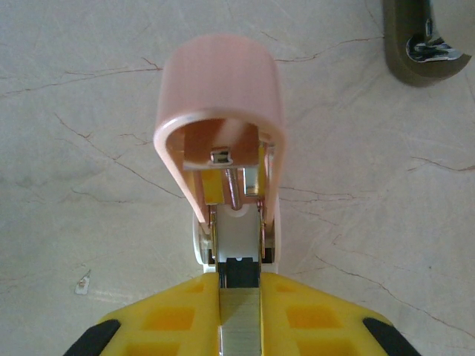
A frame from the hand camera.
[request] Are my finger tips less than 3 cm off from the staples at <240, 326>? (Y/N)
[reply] Y.
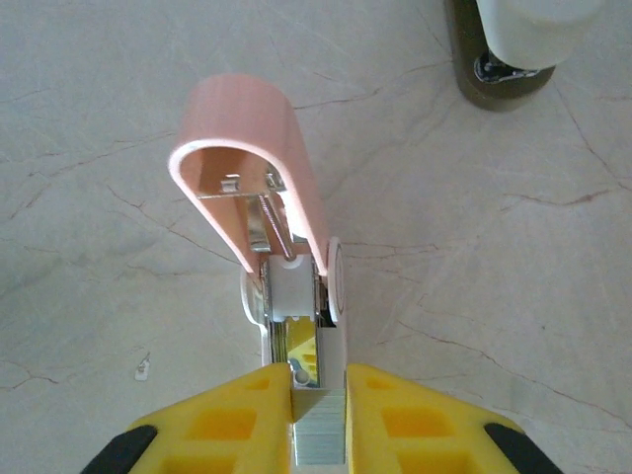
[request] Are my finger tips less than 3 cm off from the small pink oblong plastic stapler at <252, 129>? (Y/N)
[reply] N.
